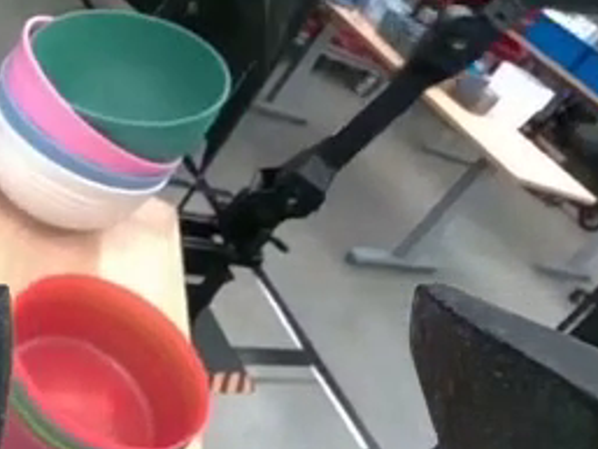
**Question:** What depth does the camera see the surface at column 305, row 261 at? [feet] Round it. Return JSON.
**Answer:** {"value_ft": 11}

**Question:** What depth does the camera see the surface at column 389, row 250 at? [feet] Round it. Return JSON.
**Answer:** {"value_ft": 13}

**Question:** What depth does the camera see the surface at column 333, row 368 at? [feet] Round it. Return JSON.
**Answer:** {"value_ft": 9}

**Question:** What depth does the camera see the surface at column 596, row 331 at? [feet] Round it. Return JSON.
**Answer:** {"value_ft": 6}

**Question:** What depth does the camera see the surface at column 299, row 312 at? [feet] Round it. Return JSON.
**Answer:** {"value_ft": 10}

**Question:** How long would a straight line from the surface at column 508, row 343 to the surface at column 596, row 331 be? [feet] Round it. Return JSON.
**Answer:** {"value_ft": 7}

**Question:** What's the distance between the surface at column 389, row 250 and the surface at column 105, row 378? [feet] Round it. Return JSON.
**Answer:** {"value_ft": 12}

